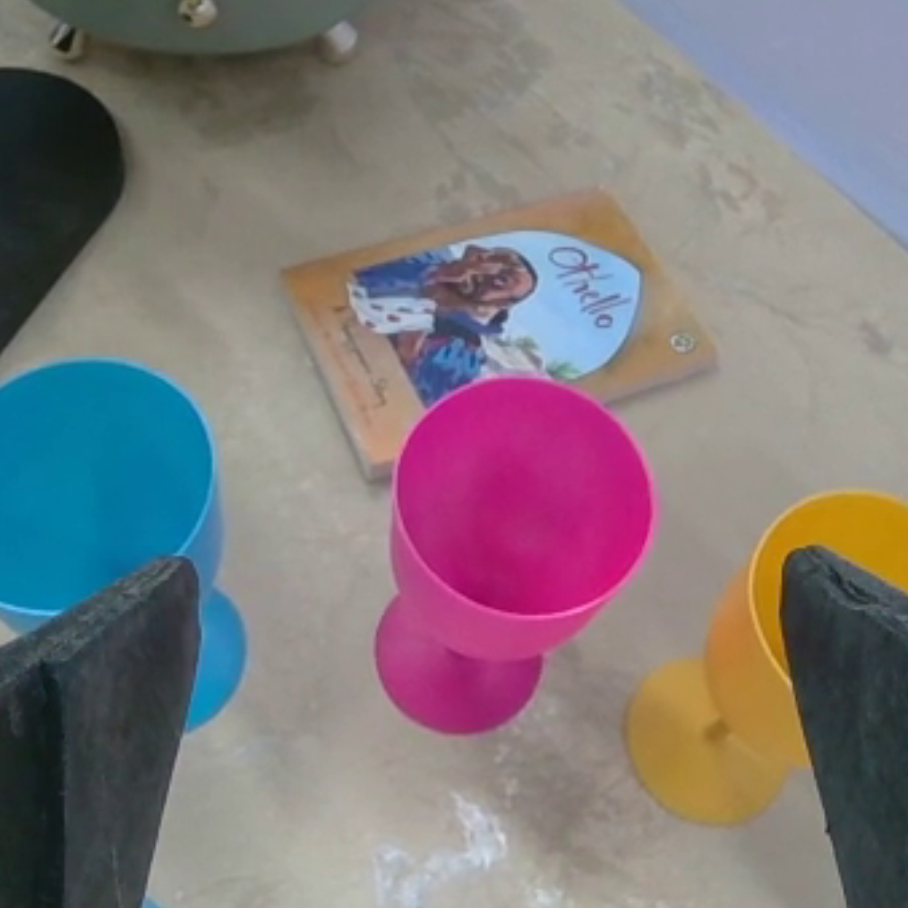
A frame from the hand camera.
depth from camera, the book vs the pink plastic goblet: farther
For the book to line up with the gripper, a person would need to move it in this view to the left.
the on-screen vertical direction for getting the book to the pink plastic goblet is down
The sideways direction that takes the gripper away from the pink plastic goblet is left.
